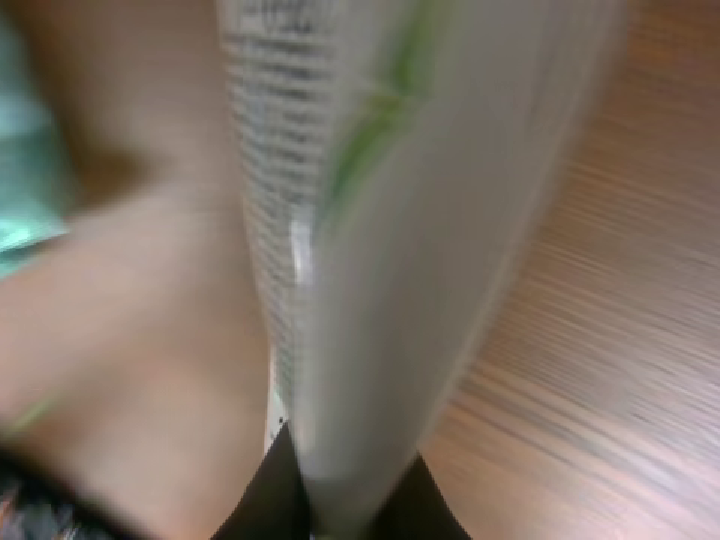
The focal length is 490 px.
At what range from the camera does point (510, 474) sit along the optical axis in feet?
0.646

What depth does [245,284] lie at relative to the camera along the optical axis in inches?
8.06

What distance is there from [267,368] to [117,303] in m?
0.092

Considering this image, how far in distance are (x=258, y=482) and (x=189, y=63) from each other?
0.148 m

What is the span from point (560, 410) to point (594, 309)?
0.141ft

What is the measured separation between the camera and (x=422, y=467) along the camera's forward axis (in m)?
0.074

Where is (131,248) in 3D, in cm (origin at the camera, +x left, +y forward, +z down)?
(10.8, 22.3, -1.0)

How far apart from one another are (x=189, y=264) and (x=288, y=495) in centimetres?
16.3

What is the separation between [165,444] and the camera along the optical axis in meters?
0.298

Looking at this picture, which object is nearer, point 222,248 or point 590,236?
point 590,236

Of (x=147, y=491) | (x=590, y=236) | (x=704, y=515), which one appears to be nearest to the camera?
(x=590, y=236)

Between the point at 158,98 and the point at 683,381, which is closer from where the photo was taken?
the point at 683,381

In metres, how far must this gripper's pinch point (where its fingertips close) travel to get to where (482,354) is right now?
0.093

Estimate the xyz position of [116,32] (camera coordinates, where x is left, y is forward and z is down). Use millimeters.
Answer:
(89, 171, -86)

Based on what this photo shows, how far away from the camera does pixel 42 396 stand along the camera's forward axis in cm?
33.9

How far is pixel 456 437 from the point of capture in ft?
0.652

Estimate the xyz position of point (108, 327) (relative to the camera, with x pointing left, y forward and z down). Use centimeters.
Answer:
(14.0, 26.3, 3.2)

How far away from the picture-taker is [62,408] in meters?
0.336

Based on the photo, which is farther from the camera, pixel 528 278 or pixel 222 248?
pixel 222 248

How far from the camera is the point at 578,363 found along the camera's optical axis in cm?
16.2

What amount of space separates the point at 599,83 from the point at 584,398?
101 millimetres

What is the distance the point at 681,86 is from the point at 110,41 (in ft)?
0.596

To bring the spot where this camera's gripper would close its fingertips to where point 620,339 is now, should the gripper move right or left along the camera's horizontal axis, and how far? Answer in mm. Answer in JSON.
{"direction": "right", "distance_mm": 85}

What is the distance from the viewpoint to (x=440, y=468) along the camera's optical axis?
0.211 metres

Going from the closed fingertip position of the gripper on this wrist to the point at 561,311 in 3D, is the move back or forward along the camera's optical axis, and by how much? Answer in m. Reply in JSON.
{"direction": "forward", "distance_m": 0.061}

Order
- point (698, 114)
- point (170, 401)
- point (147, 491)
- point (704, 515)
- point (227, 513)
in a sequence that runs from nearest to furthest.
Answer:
point (698, 114), point (704, 515), point (170, 401), point (227, 513), point (147, 491)

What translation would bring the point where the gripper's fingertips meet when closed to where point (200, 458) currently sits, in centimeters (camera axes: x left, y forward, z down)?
(9.2, 19.4, 7.9)
